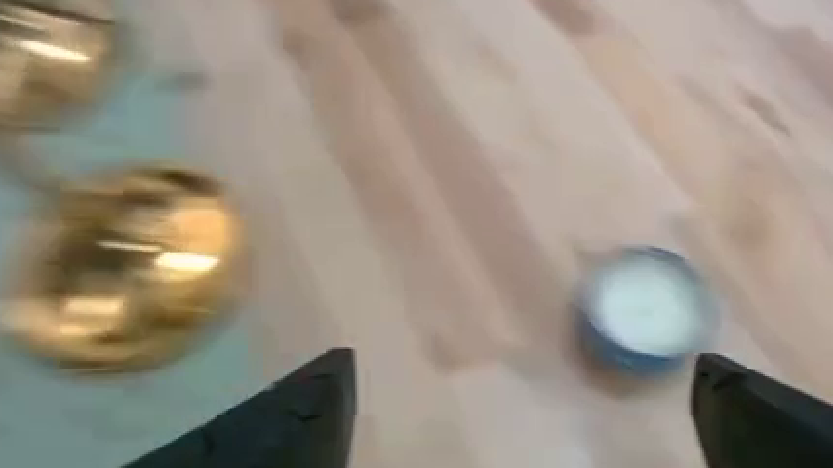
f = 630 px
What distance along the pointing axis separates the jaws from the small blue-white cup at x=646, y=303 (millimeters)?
The approach depth from the fingertips to the small blue-white cup at x=646, y=303 is about 177 mm.
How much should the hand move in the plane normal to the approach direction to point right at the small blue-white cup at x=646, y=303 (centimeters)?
Aligning the claw with the small blue-white cup at x=646, y=303 in the gripper frame takes 7.3 cm right and 6.3 cm down.
